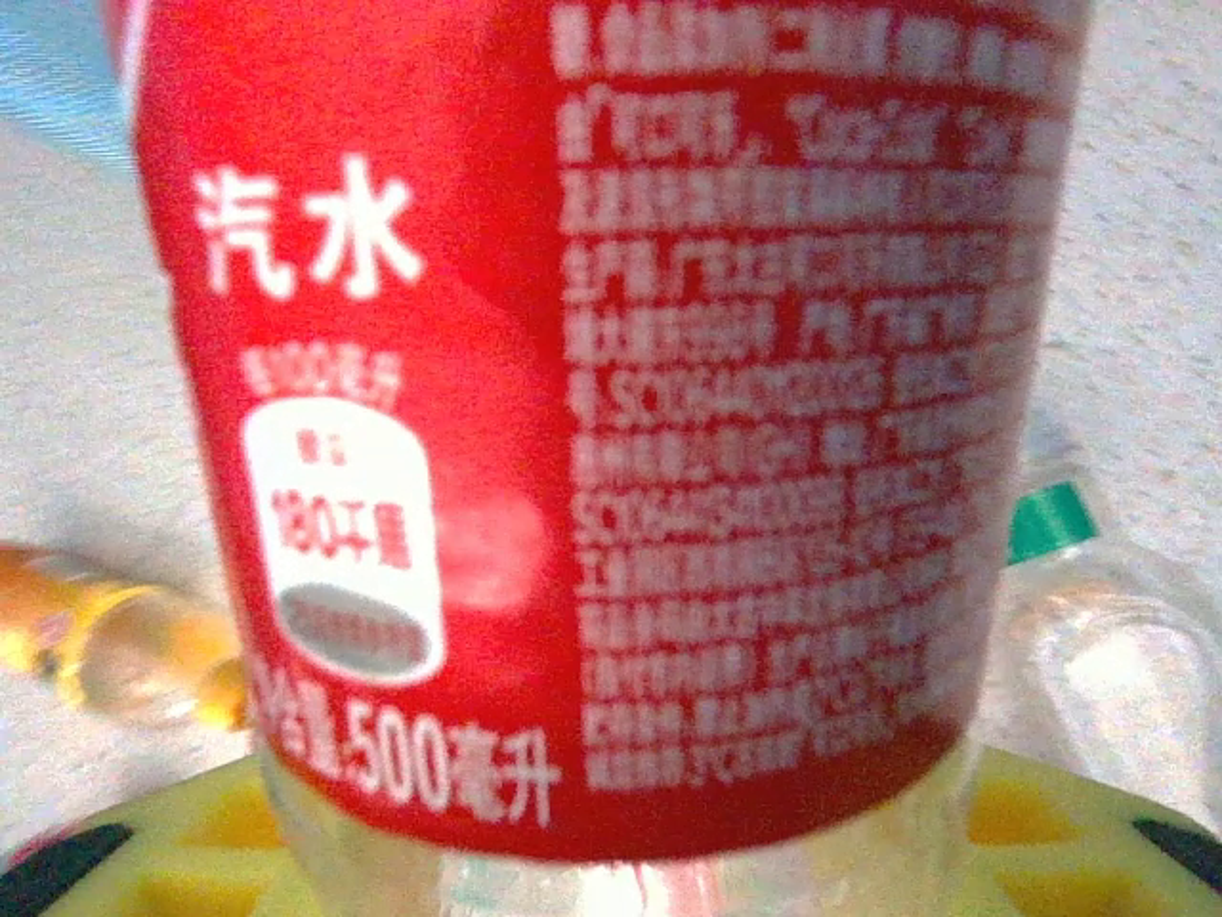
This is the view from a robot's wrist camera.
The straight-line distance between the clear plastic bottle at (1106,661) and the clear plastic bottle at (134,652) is 40.0 cm.
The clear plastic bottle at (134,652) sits 35.4 cm from the camera.
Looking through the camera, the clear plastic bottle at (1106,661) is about 21.7 cm away.
